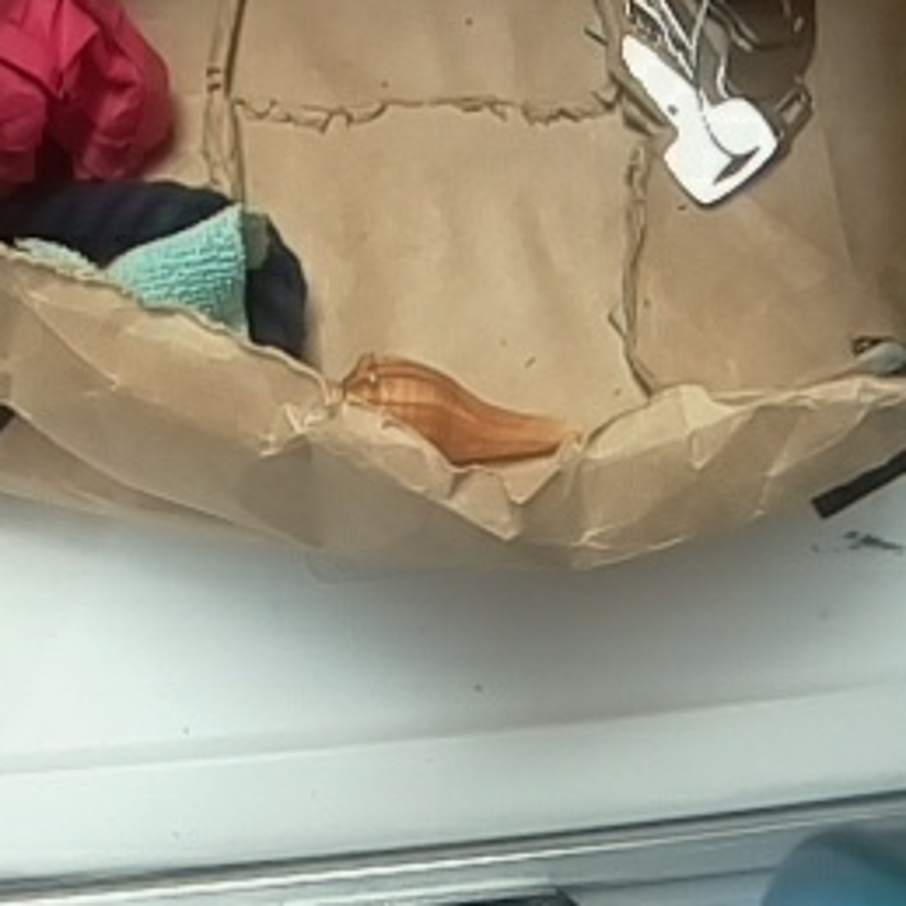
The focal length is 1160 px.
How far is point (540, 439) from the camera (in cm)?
28.6
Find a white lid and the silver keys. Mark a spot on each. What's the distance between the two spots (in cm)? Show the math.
White lid: at (446, 694), depth ~ 28.5 cm
Silver keys: at (715, 61), depth ~ 29.5 cm
Difference in the image plane ~ 17.8 cm
Depth difference = 29.5 - 28.5 = 1.0 cm
Total distance = sqrt(difference in the image plane**2 + depth difference**2) = sqrt(17.8**2 + 1.0**2) = 17.8 cm
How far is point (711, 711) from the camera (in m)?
0.283
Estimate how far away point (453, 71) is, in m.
0.302
